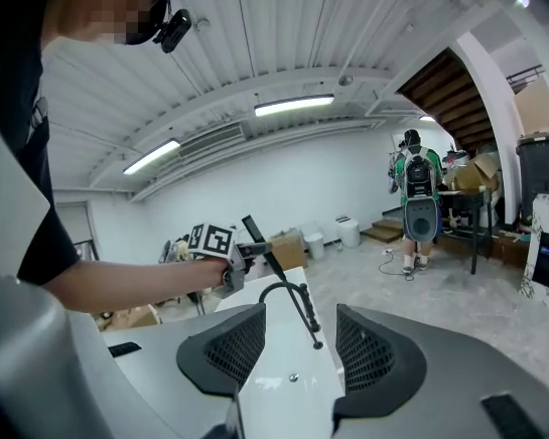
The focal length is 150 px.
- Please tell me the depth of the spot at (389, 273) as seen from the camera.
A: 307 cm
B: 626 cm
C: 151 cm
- C
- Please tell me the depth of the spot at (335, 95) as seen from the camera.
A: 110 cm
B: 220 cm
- B
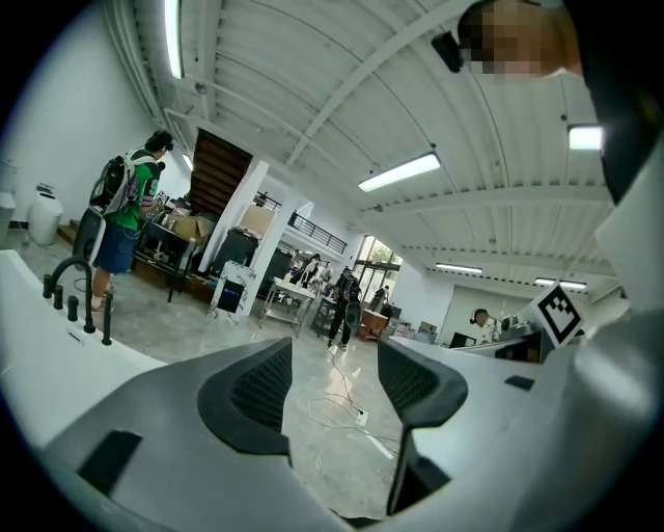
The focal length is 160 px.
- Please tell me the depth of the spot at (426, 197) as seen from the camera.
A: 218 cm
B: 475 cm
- A
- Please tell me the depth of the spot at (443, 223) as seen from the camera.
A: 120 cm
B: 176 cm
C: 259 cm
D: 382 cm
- C
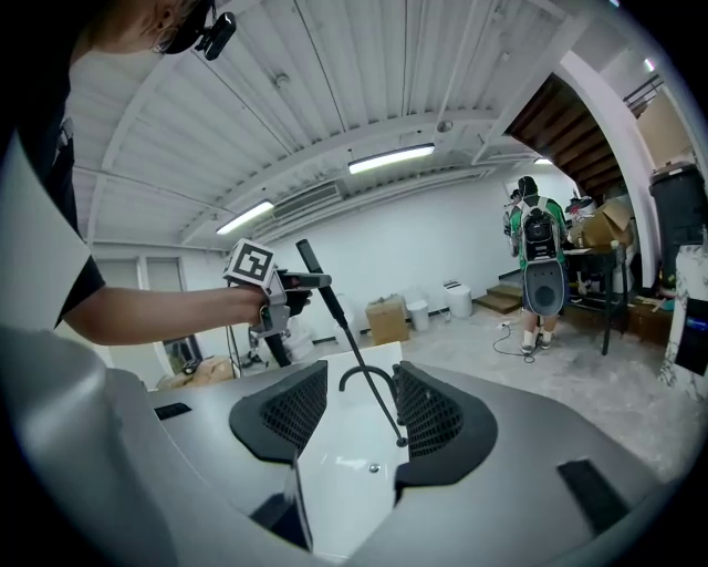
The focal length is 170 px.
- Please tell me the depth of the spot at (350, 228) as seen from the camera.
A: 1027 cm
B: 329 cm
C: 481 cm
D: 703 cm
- B
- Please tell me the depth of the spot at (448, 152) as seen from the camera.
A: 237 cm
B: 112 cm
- A
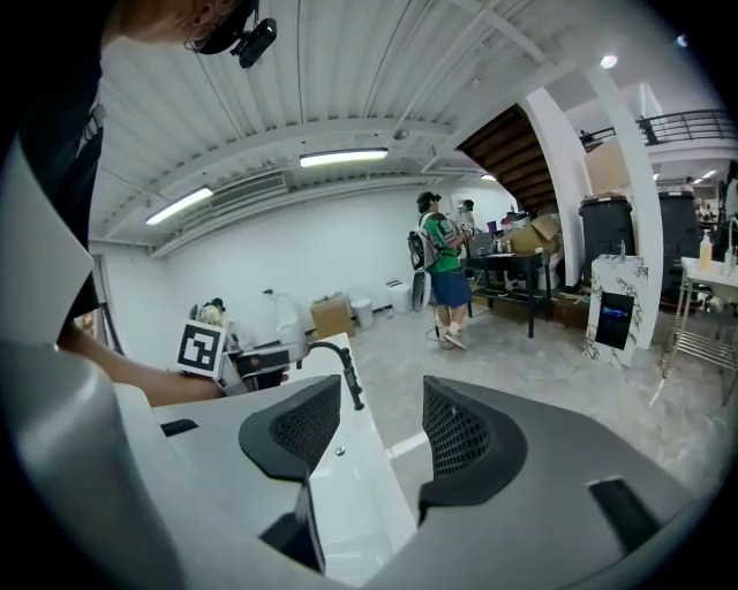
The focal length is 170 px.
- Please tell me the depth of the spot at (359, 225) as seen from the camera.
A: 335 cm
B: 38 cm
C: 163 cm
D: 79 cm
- A
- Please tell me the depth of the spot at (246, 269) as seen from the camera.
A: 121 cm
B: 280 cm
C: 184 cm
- B
